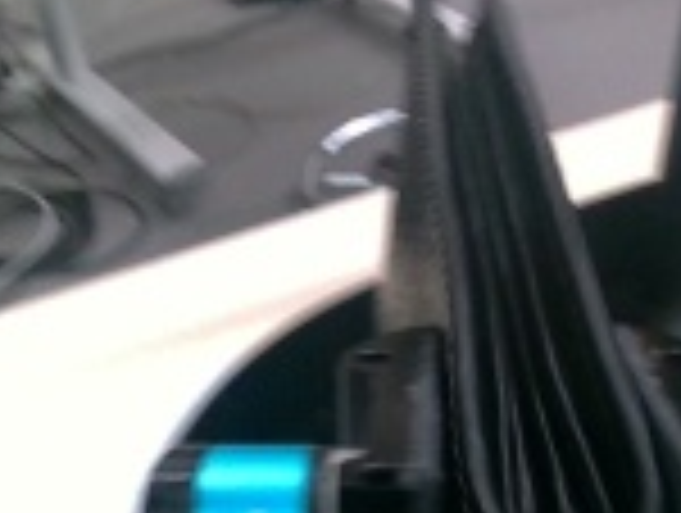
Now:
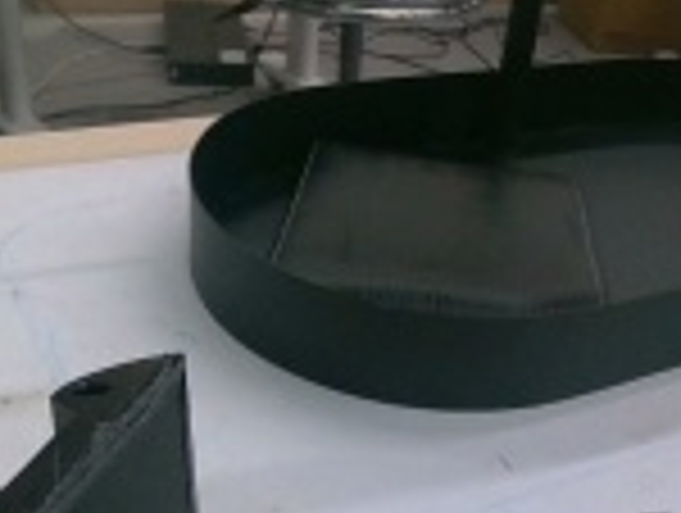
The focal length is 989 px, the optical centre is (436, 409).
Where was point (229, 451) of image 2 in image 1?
out of view
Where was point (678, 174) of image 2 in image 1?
out of view
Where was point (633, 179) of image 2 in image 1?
out of view
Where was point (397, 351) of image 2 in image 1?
out of view
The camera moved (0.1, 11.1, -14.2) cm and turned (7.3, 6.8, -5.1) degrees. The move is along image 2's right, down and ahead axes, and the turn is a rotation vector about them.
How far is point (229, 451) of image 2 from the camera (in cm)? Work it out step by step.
Same point in image 1: out of view, so can't triangulate
Estimated depth ≈ 24.1 cm
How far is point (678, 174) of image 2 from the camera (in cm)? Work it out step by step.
Same point in image 1: out of view, so can't triangulate
Estimated depth ≈ 40.5 cm
